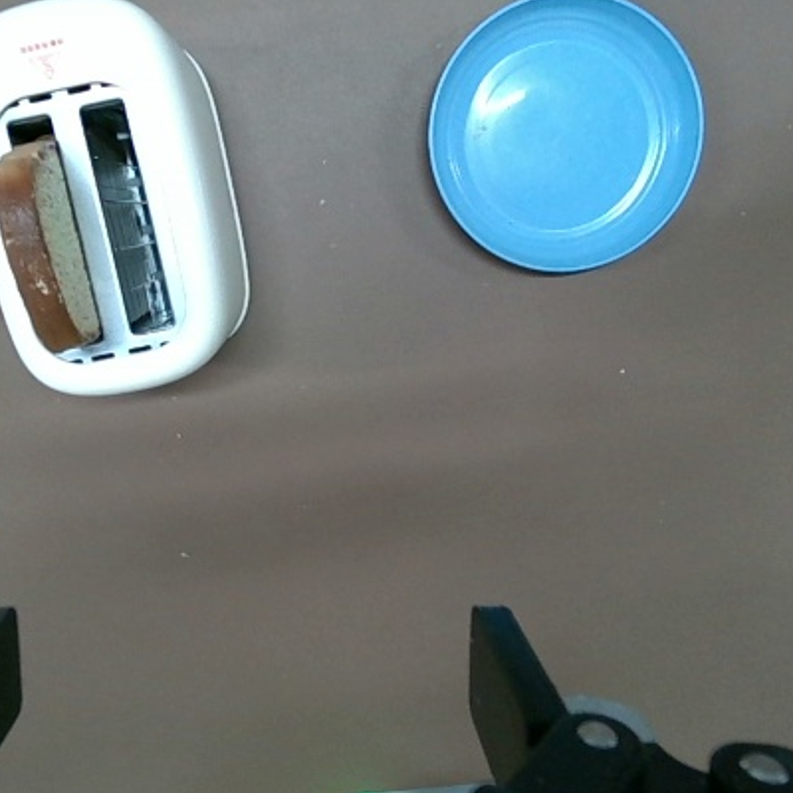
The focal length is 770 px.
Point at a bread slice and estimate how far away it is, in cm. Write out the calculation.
Location: (26, 181)
Endpoints: (19, 147), (68, 348)
Size in the image = √((68 - 19)² + (348 - 147)²) = 207 px
True size ≈ 10.1 cm
Distance = focal length · true size / size in the image = 770 · 10.1 / 207 = 37.6 cm
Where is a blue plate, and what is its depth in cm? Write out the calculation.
Location: (569, 106)
Endpoints: (429, 130), (702, 130)
Size in the image = 702 - 429 = 273 px
True size ≈ 19.8 cm
Distance = focal length · true size / size in the image = 770 · 19.8 / 273 = 55.8 cm
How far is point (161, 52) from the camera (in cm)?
42.0
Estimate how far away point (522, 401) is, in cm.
60.5
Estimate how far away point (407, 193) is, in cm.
58.1
